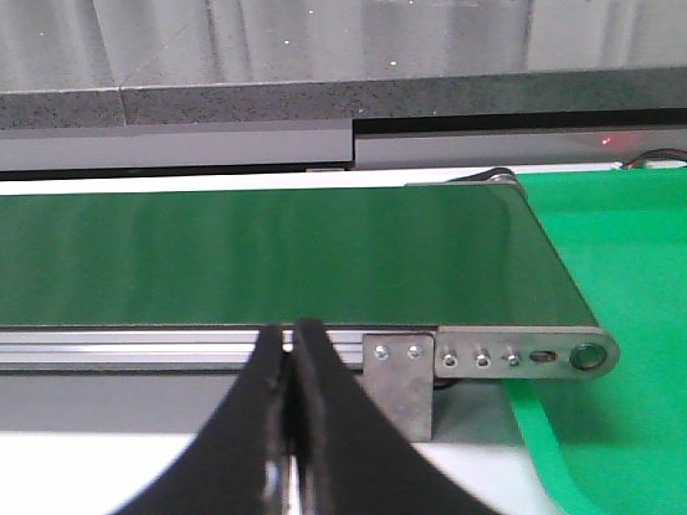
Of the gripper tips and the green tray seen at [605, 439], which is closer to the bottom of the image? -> The green tray seen at [605, 439]
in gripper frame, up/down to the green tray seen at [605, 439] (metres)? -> Down 0.147 m
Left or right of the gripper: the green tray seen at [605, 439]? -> Right
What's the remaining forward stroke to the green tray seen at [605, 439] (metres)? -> About 0.149 m
